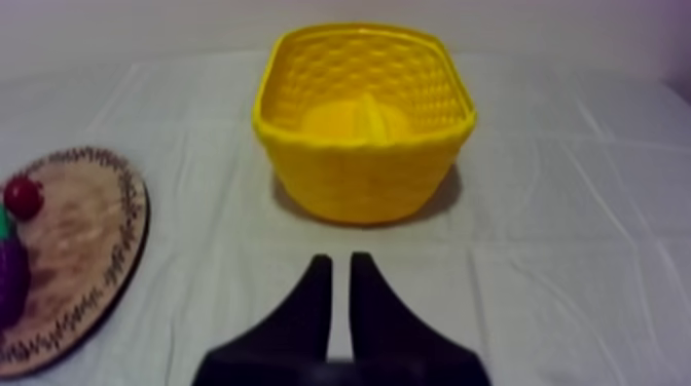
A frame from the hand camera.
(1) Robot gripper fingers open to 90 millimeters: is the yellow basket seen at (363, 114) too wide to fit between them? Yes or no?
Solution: Yes
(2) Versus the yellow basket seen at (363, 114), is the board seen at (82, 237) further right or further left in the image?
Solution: Left
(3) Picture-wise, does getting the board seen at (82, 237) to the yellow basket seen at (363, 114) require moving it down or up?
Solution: Up
